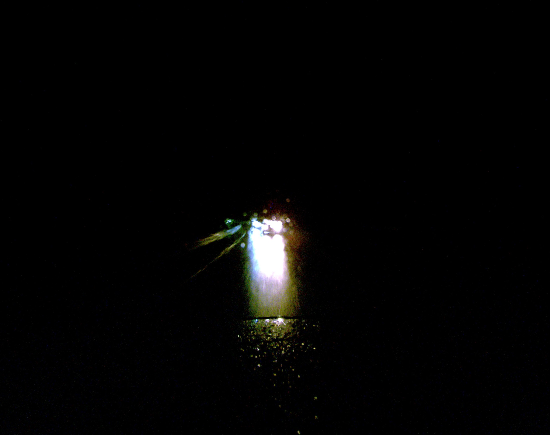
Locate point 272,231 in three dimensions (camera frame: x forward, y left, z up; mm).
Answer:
(19063, 356, -1165)

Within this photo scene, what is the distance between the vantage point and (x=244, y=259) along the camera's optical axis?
792 centimetres

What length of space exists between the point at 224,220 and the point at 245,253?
19.0 meters

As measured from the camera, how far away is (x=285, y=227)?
1168 inches

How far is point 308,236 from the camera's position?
1618cm

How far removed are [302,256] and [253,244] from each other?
476 cm

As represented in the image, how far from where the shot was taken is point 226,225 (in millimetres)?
26839

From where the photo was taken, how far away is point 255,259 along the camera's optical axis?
7.90m

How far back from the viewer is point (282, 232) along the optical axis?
20.9 m

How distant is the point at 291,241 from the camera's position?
13221 mm

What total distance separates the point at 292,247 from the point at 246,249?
2471 millimetres

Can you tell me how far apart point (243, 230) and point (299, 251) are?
17.3 meters

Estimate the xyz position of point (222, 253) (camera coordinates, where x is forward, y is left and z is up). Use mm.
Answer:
(9295, 2559, -1612)

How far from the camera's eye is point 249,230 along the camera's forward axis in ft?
88.3

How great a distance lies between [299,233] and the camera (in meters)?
18.1

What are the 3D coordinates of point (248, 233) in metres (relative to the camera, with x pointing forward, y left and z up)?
(20.56, 2.92, -1.51)
